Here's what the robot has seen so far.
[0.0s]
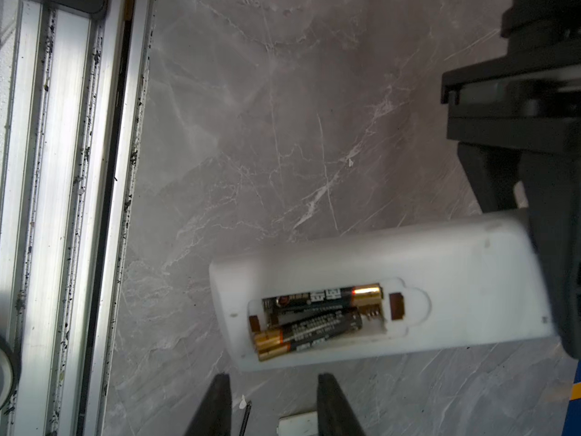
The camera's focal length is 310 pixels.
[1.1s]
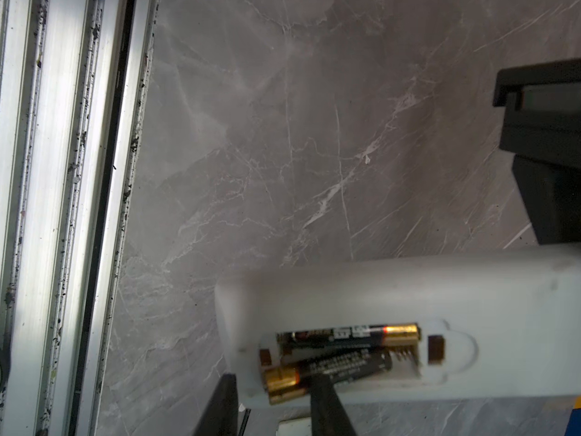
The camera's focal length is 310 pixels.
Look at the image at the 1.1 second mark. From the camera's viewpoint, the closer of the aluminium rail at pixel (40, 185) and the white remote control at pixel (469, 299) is the white remote control.
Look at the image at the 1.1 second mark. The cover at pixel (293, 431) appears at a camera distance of 31.6 centimeters.
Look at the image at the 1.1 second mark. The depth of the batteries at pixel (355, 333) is 10.1 centimeters.
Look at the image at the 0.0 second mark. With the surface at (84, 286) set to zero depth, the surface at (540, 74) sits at -14.5 centimeters.
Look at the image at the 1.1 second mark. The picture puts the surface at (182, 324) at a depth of 25.8 centimeters.
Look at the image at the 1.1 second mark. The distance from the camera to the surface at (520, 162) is 11.3 centimeters.
